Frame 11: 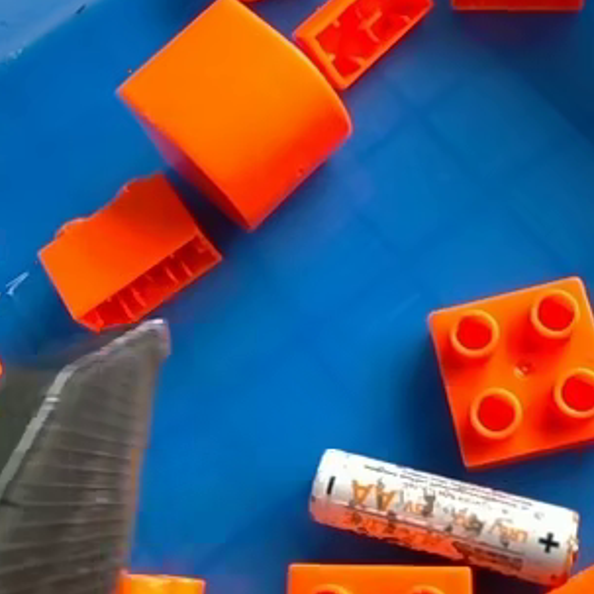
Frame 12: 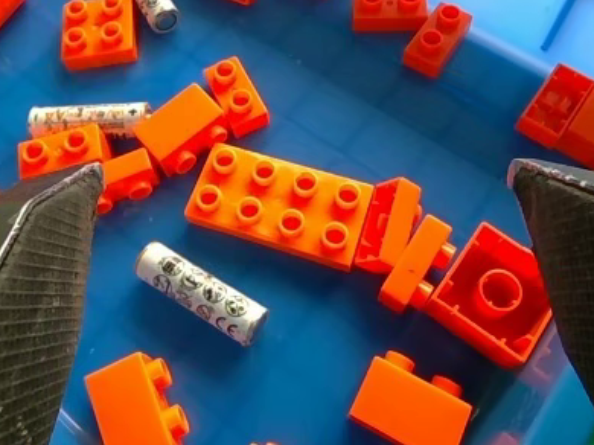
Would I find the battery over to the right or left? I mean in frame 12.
left
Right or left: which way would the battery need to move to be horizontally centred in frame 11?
left
